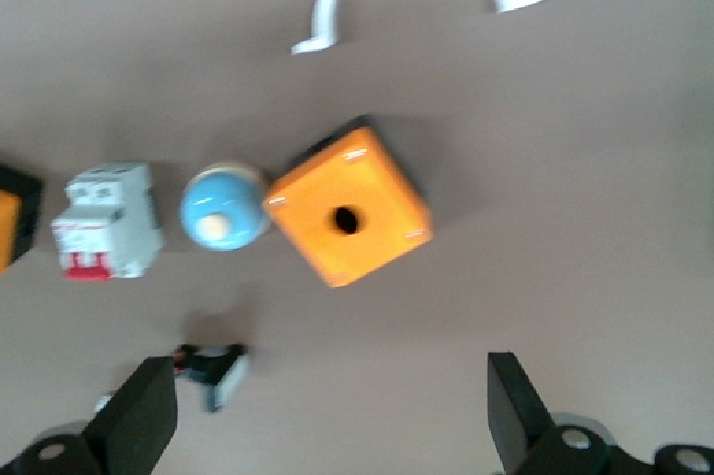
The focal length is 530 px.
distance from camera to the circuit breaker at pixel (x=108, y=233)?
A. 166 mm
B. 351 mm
B. 351 mm
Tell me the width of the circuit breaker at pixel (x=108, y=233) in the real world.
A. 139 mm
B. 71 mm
B. 71 mm
